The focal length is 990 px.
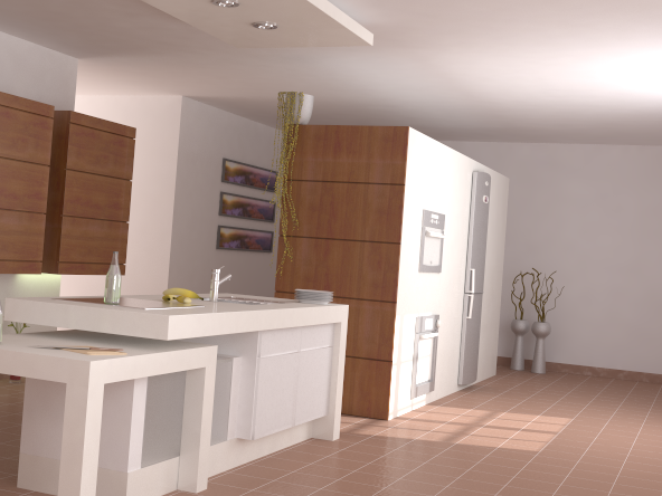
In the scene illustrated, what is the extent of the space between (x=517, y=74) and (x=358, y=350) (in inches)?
91.5

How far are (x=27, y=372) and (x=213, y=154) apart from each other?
21.6ft

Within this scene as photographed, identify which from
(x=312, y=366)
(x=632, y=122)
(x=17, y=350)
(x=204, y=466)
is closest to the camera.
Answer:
(x=17, y=350)

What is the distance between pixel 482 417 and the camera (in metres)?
7.27

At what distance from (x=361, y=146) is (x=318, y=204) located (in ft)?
1.67

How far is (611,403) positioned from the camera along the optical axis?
864 cm

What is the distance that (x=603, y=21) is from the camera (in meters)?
5.61

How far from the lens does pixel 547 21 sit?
224 inches

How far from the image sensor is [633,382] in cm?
1054

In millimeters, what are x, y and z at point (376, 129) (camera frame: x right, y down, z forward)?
(309, -821, 6846)

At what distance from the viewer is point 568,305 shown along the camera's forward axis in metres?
11.0

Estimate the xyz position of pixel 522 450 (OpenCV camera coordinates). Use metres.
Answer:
(1.15, 1.22, 6.07)

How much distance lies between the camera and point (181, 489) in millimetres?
4374

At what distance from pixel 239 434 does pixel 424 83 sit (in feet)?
12.8

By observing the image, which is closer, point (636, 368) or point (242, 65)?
point (242, 65)

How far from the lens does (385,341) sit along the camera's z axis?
6.78 metres

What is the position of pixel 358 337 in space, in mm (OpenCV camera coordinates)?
(185, 616, 6841)

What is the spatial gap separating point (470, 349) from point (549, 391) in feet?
3.19

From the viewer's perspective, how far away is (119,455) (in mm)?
3998

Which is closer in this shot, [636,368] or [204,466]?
[204,466]

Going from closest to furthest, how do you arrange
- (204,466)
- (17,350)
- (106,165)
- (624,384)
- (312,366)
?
(17,350)
(204,466)
(312,366)
(106,165)
(624,384)

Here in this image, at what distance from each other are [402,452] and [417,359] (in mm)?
1661

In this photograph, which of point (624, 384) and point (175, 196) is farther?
point (624, 384)
